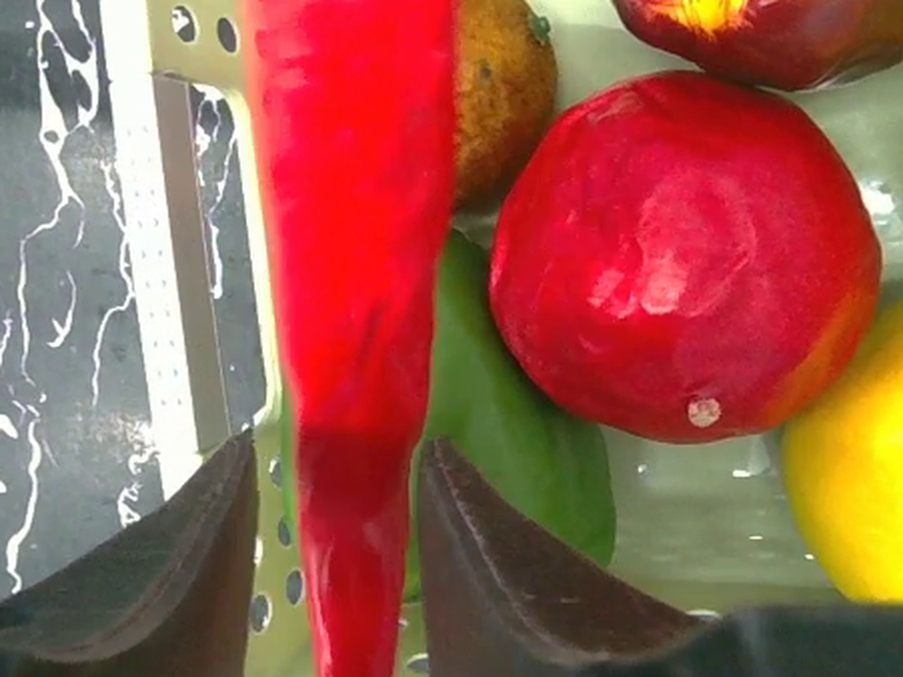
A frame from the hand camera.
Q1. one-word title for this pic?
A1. Produce

Q2. Hey, how wide's the round red fruit at (x=677, y=251)? Round it. Spell it out.
A2. seven centimetres

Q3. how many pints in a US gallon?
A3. 8 pints

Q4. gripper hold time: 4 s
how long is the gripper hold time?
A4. The gripper hold time is 4 s.

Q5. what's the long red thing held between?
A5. the two dark gripper fingers

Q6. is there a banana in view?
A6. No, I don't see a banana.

